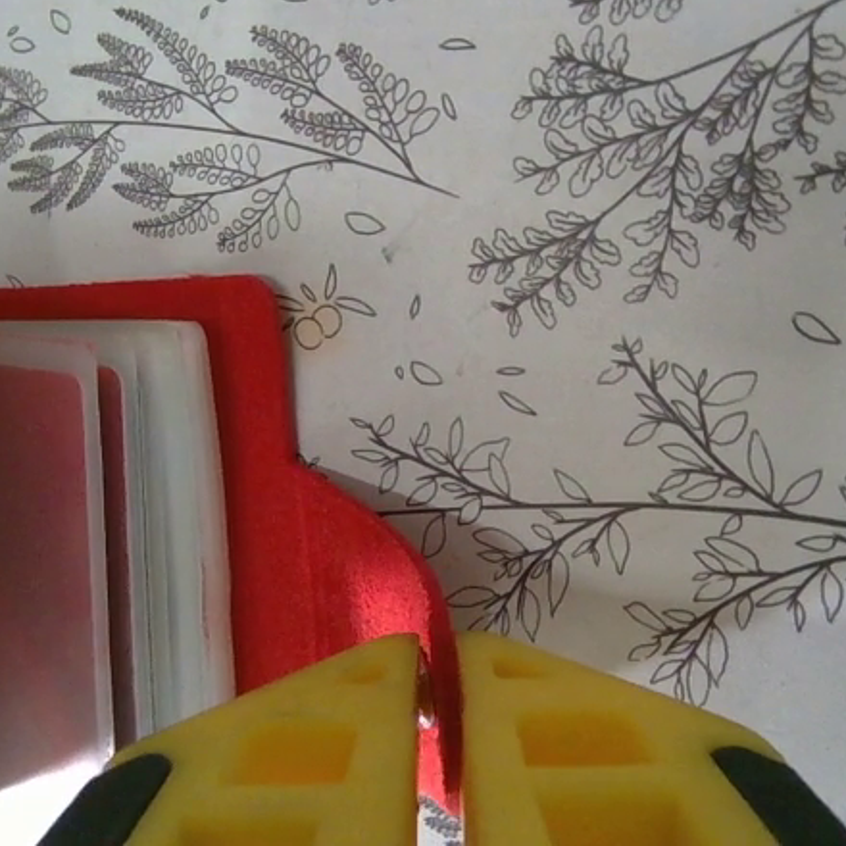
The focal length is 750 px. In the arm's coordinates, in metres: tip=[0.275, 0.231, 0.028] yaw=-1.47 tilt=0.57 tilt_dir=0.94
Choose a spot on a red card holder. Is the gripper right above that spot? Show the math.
Red card holder: at (327, 577)
Where the gripper would land: (485, 623)
Error right in the image ≈ -0.024 m
Error up in the image ≈ 0.004 m
Image right, in the arm's axes = (cos(yaw), sin(yaw)) = (cos(-1.47), sin(-1.47)) = (0.101, -0.995)
Image up, in the arm's axes = (-sin(yaw), cos(yaw)) = (0.995, 0.101)
Move = error right × image right + error up × image up = -0.024 × (0.101, -0.995) + 0.004 × (0.995, 0.101) = (0.002, 0.024) m
Target = tip + move = (0.275, 0.231) + (0.002, 0.024) = (0.277, 0.255) m
Length of the move = √(0.002² + 0.024²) = 0.024 m
Lined up (within 0.02 m)? 0.024 ≥ 0.02, so no
